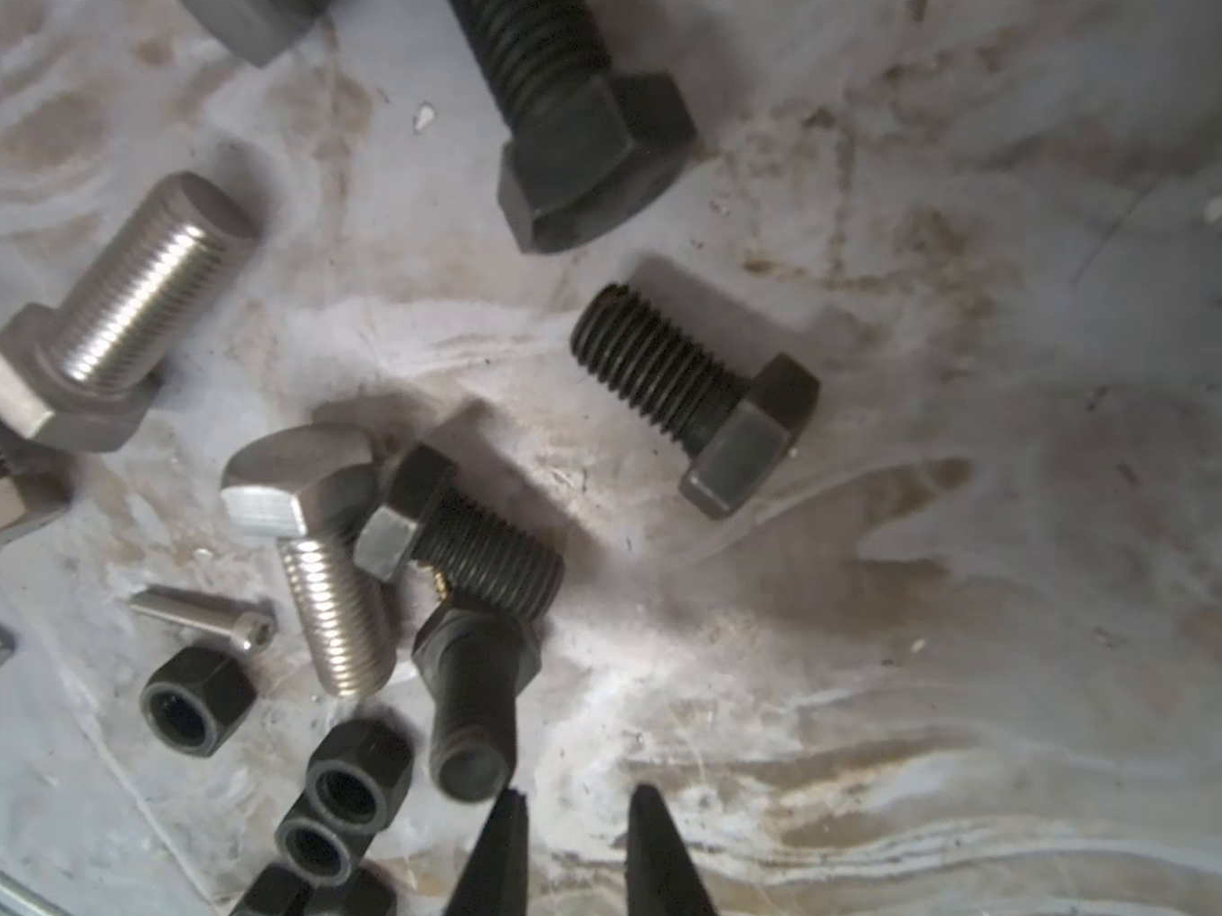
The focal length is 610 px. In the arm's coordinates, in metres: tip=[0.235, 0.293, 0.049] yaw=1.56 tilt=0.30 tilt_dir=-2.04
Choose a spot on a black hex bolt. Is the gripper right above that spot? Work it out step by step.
Black hex bolt: pixel (733, 420)
Going straight down, the gripper lands at: (614, 687)
Offset right in the picture ≈ 0.019 m
Offset up in the picture ≈ 0.059 m
Picture right, in the arm's axes = (cos(yaw), sin(yaw)) = (cos(1.56), sin(1.56)) = (0.011, 1.000)
Picture up, in the arm's axes = (-sin(yaw), cos(yaw)) = (-1.000, 0.011)
Move = offset right × picture right + offset up × picture up = 0.019 × (0.011, 1.000) + 0.059 × (-1.000, 0.011) = (-0.059, 0.020) m
New position = tip + move = (0.235, 0.293) + (-0.059, 0.020) = (0.176, 0.313) m
Length of the move = √((-0.059)² + 0.020²) = 0.062 m
Lined up (within 0.02 m)? 0.062 ≥ 0.02, so no
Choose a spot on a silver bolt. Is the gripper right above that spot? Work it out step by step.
Silver bolt: pixel (244, 627)
Going straight down, the gripper lands at: (614, 687)
Offset right in the picture ≈ -0.081 m
Offset up in the picture ≈ 0.006 m
Picture right, in the arm's axes = (cos(yaw), sin(yaw)) = (cos(1.56), sin(1.56)) = (0.011, 1.000)
Picture up, in the arm's axes = (-sin(yaw), cos(yaw)) = (-1.000, 0.011)
Move = offset right × picture right + offset up × picture up = -0.081 × (0.011, 1.000) + 0.006 × (-1.000, 0.011) = (-0.007, -0.081) m
New position = tip + move = (0.235, 0.293) + (-0.007, -0.081) = (0.228, 0.212) m
Length of the move = √((-0.007)² + (-0.081)²) = 0.081 m
Lined up (within 0.02 m)? 0.081 ≥ 0.02, so no
